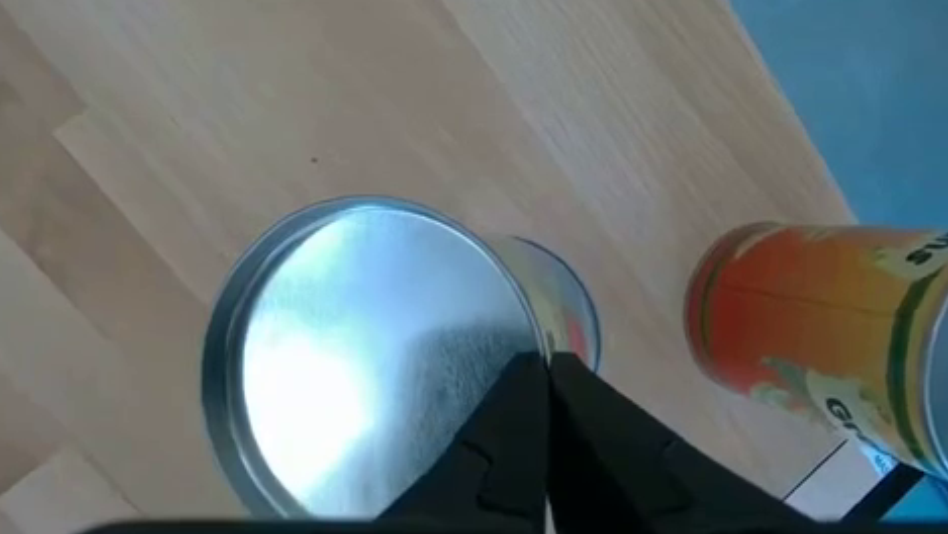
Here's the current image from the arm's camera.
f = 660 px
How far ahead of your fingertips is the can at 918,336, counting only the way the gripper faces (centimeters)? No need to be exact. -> Looks like 4 centimeters.
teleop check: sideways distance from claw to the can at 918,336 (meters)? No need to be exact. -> Just about 0.09 meters to the right.
